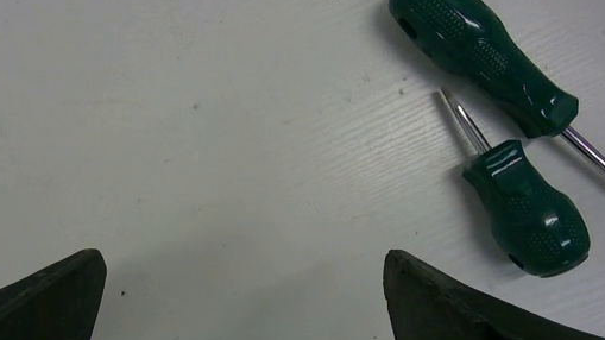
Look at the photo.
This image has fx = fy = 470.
| the long dark-green-handled screwdriver seen at <441, 16> depth (from camera) | 19.5 cm |
| distance from camera to the stubby screwdriver seen at <539, 230> | 19.0 cm |
| the stubby screwdriver seen at <539, 230> L/R | right |
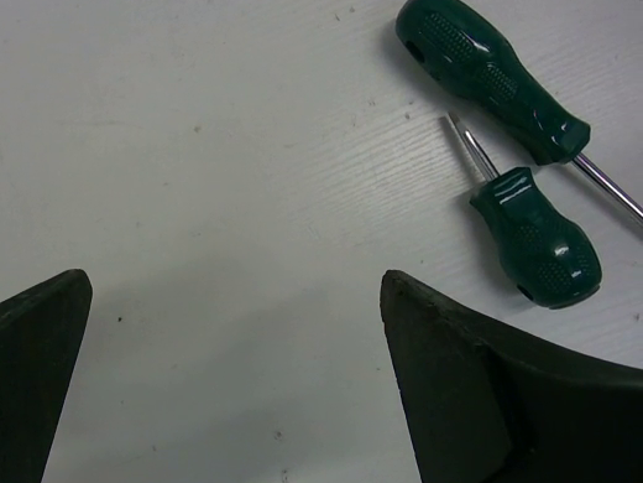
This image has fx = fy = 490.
| the stubby screwdriver seen at <548, 255> depth (from camera) | 19.2 cm |
| distance from camera to the long dark-green-handled screwdriver seen at <449, 39> | 19.8 cm |
| the stubby screwdriver seen at <548, 255> L/R | right |
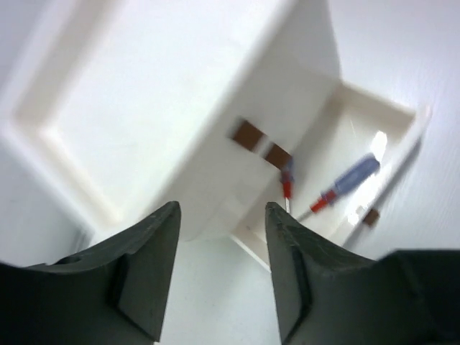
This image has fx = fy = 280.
| the thin blue-and-red-handled screwdriver seen at <368, 165> depth (from camera) | 36.2 cm |
| the thin blue-and-red-handled screwdriver seen at <368, 165> L/R | right |
